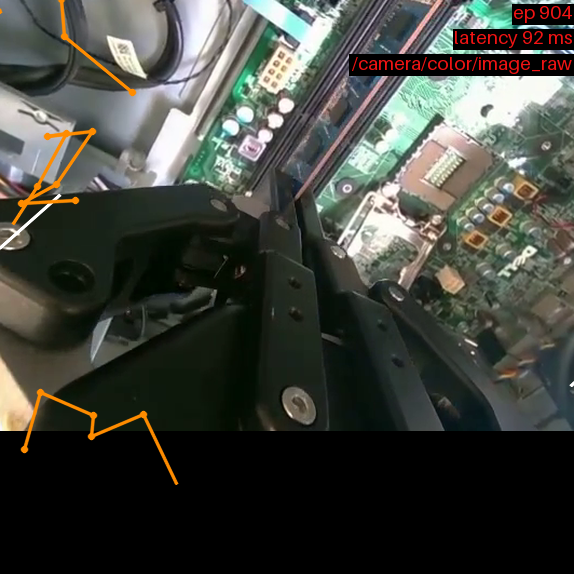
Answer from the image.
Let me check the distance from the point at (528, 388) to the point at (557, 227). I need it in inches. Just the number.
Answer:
3.8
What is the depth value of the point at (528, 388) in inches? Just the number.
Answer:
10.2
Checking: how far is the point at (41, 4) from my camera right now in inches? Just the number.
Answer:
7.7
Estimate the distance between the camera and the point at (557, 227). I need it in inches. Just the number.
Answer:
10.1
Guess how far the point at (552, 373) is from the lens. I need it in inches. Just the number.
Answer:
9.1
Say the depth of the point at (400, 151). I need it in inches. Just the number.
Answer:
9.0
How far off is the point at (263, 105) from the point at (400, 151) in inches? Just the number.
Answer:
3.0
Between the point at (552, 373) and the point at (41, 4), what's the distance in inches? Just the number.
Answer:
12.5
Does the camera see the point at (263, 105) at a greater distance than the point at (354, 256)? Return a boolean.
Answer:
False
